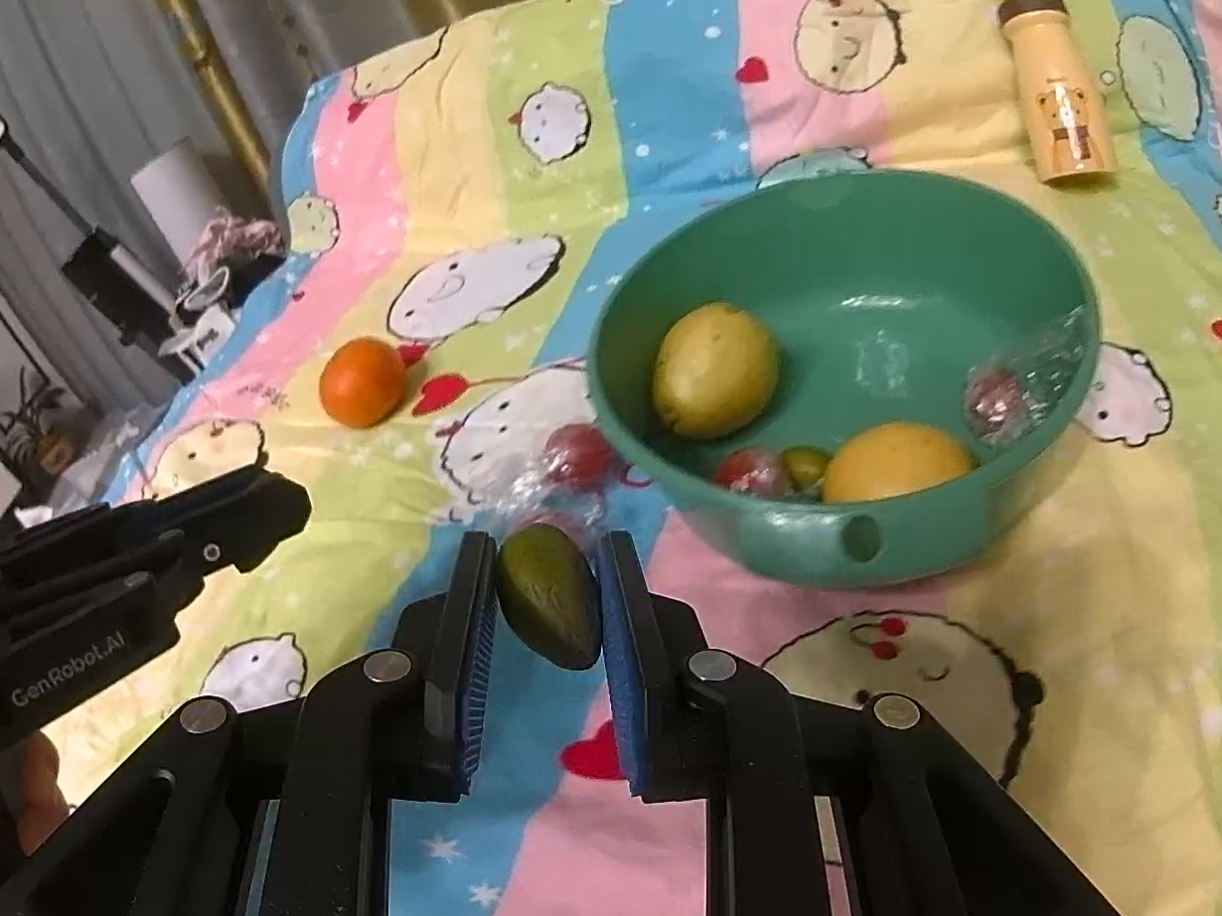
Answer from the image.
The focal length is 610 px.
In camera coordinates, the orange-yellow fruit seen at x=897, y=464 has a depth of seven inches.
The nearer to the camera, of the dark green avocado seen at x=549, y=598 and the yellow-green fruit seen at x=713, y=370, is the dark green avocado.
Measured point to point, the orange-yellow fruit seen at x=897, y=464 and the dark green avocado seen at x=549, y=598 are five inches apart.
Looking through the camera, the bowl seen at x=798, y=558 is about six inches away.
